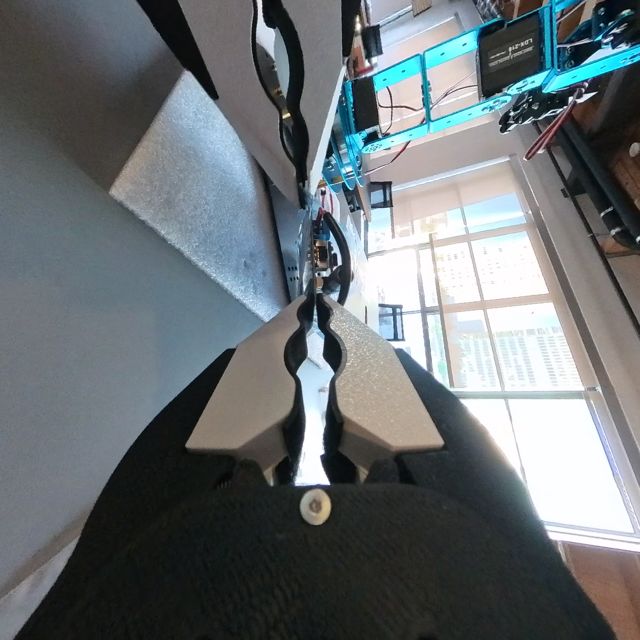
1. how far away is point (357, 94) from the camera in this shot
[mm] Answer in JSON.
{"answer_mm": 238}
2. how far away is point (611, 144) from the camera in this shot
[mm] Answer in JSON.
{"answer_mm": 2974}
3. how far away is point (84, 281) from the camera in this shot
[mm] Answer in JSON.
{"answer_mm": 108}
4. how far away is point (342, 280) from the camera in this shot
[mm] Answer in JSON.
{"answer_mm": 145}
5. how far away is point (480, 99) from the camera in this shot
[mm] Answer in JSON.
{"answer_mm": 237}
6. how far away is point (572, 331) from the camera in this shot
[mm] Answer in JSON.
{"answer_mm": 3103}
